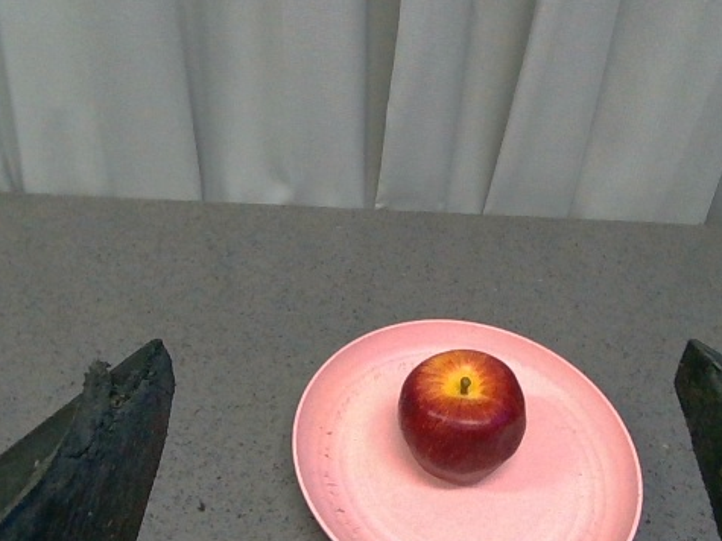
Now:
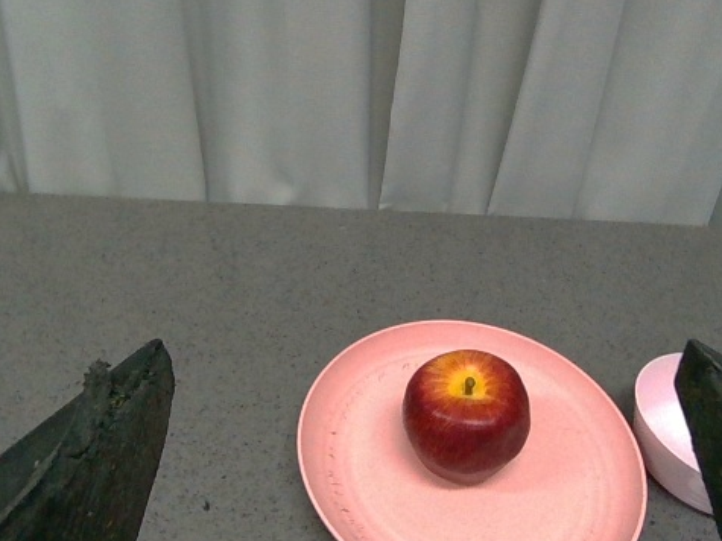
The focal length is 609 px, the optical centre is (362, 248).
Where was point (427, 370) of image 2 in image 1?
[423, 369]
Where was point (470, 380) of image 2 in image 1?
[465, 380]
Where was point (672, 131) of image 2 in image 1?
[668, 130]
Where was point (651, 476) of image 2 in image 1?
[647, 475]
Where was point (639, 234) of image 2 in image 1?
[635, 233]
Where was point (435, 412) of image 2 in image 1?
[431, 412]
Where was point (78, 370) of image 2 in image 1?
[73, 370]
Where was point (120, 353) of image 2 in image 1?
[116, 353]
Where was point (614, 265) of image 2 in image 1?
[611, 263]
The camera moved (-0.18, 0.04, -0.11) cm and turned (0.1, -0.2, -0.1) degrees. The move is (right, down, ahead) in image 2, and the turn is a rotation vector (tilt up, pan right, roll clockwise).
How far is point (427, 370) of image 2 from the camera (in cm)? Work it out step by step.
Same point in image 1: (423, 369)
Lens distortion: small
Corrected for the turn = (423, 369) rotated by (-0.1, 0.2, 0.1) degrees = (425, 370)
Shift in x = 425 - 427 = -2 px, too small to triangulate
Estimated depth ≈ 38.8 cm
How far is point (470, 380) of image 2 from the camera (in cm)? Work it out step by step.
Same point in image 1: (465, 380)
Lens distortion: small
Corrected for the turn = (465, 380) rotated by (-0.1, 0.2, 0.1) degrees = (467, 381)
Shift in x = 467 - 470 = -3 px, too small to triangulate
Estimated depth ≈ 37.5 cm
